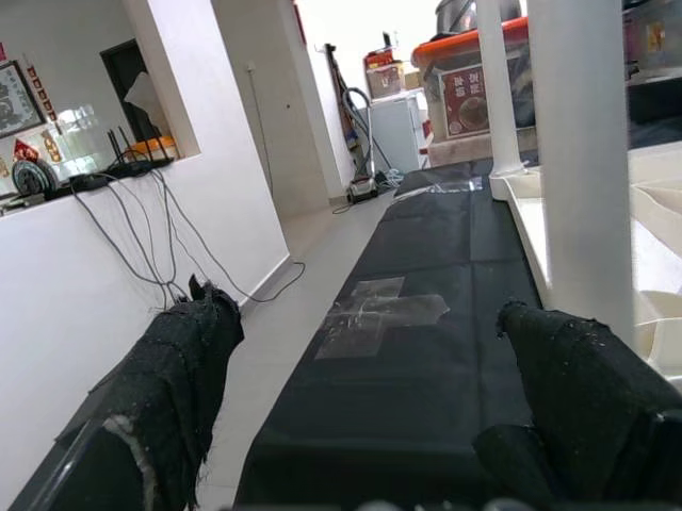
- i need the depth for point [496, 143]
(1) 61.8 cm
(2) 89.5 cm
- (1)
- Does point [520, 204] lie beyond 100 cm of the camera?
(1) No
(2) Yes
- (1)
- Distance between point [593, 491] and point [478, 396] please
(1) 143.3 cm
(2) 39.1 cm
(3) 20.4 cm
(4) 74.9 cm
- (3)
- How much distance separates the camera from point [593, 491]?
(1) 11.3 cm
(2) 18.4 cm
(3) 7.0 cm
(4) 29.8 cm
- (3)
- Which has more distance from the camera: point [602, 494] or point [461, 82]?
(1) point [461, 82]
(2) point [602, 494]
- (1)
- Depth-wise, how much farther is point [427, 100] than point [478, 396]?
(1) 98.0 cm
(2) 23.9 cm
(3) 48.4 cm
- (1)
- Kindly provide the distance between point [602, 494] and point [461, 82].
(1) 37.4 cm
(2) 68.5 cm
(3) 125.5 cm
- (3)
